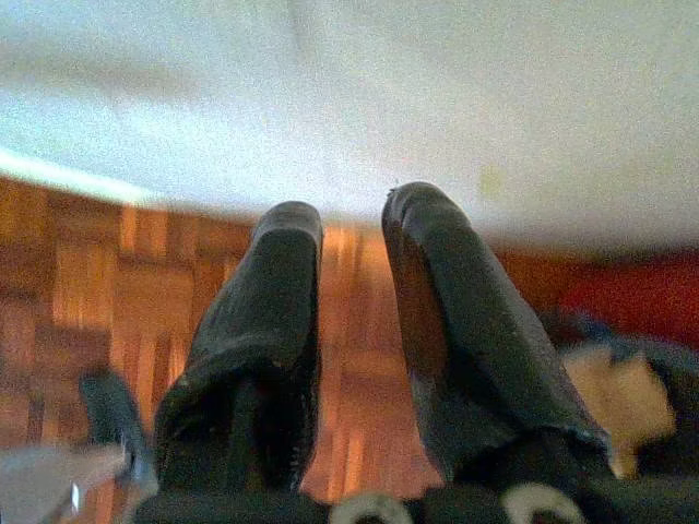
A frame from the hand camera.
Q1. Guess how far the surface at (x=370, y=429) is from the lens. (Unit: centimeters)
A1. Around 71 centimeters.

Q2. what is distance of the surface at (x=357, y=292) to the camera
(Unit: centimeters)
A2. Around 70 centimeters.

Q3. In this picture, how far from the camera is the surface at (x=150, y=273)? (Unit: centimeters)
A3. Around 70 centimeters.

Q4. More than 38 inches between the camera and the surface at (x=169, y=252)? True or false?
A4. False.

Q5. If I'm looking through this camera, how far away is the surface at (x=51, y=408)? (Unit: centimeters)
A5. Around 72 centimeters.

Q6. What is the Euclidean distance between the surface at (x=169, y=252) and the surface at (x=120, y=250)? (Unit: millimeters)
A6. Around 81 millimeters.

